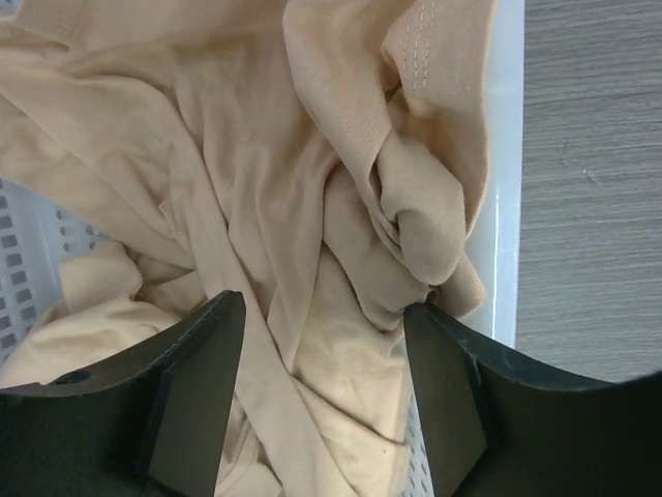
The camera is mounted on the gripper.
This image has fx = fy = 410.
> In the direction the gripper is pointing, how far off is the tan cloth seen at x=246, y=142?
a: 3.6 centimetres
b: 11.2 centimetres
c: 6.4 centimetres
c
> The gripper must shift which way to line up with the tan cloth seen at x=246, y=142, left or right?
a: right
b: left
b
